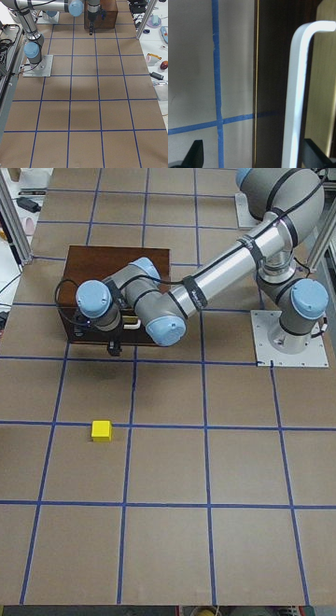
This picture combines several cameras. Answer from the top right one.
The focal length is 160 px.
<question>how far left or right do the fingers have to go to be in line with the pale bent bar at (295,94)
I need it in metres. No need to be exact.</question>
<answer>0.03 m right</answer>
